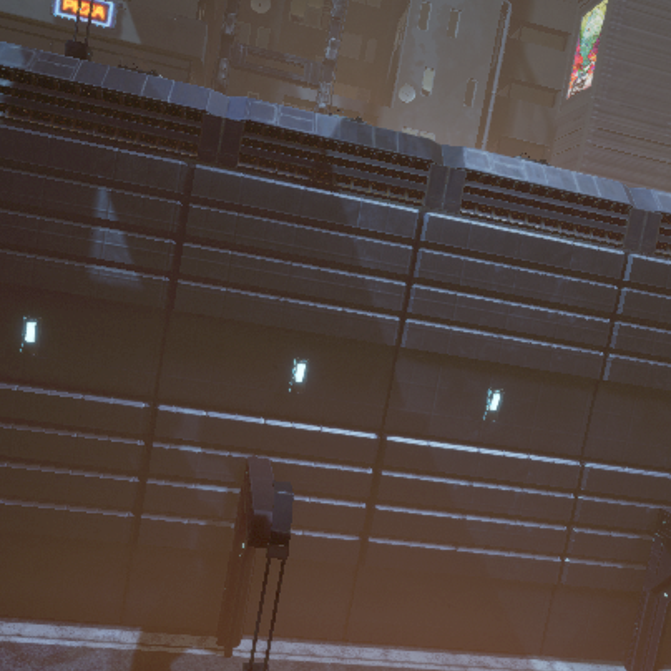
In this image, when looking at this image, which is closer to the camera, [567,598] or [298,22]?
[567,598]

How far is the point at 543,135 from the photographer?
96.9 feet

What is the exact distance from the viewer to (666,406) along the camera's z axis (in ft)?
52.7

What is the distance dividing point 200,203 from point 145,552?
901 centimetres

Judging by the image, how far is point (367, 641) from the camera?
589 inches

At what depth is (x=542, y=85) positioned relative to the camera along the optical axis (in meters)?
29.3

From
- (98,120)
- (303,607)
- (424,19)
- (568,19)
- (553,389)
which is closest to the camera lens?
(98,120)

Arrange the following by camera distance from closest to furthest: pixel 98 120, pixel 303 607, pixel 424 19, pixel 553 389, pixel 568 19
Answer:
pixel 98 120
pixel 303 607
pixel 553 389
pixel 424 19
pixel 568 19

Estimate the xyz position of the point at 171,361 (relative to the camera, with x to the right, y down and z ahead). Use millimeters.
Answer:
(-4165, 646, 13169)

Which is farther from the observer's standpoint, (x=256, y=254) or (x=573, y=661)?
(x=573, y=661)

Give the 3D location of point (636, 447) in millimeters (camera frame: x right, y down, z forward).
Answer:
(8703, 3262, 15998)

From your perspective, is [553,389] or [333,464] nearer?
[333,464]

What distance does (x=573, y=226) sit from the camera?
15396mm

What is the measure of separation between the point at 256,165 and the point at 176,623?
39.8 feet

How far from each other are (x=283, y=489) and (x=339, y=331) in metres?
5.13

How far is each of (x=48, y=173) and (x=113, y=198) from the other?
64.1 inches

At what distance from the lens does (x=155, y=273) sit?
12912mm

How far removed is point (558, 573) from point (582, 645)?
2.57 meters

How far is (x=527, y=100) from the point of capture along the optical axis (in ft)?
97.5

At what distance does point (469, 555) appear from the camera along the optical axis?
15.0m

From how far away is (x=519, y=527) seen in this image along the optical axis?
50.0ft

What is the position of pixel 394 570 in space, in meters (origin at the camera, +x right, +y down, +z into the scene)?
(1.58, 6.52, 14.83)

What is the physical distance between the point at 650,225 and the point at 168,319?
13.7 meters
